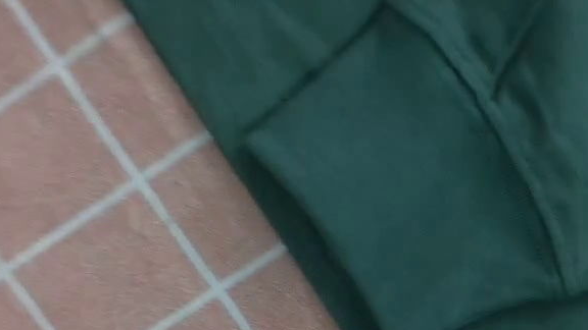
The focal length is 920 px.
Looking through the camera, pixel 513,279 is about 246mm away.
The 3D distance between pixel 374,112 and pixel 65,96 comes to 87mm.
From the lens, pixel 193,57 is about 261mm away.
